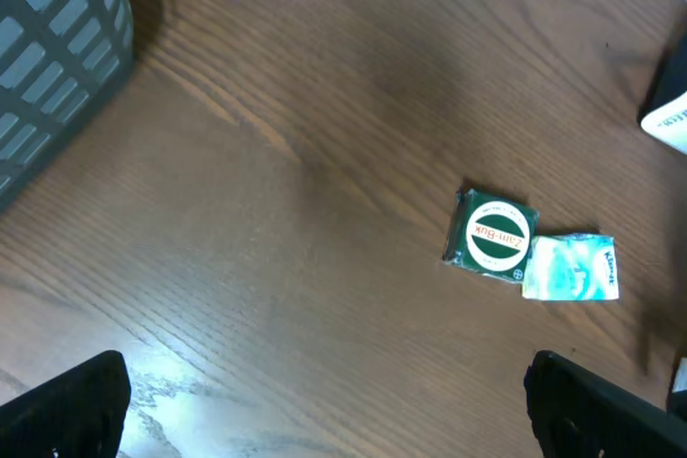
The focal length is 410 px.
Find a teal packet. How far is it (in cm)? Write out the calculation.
Location: (570, 274)
Edges: (527, 269), (616, 266)
Apparent size = sqrt((616 - 527)^2 + (269 - 266)^2) = 89 px
Physical size: about 7.6 cm
Depth = focal length * physical size / apparent size = 410 * 7.6 / 89 = 35.0 cm
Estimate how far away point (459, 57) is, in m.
0.370
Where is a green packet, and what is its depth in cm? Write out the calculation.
Location: (491, 230)
Edges: (450, 224), (529, 246)
Apparent size = sqrt((529 - 450)^2 + (246 - 224)^2) = 82 px
Physical size: about 6.4 cm
Depth = focal length * physical size / apparent size = 410 * 6.4 / 82 = 32.0 cm
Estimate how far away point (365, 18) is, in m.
0.360
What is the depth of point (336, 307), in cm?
33.5
